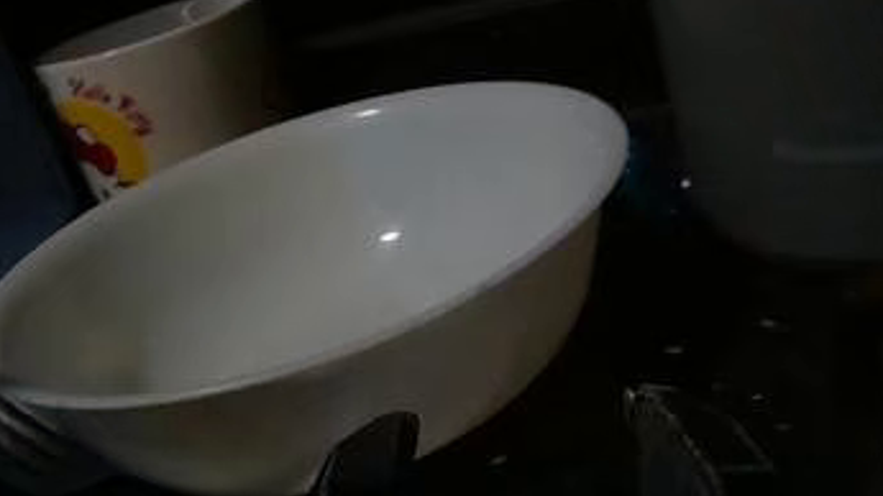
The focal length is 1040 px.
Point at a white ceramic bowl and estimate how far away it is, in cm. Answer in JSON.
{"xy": [369, 259], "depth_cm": 30.7}
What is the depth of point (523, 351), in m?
0.214
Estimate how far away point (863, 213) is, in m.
0.247
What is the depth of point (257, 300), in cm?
30.3
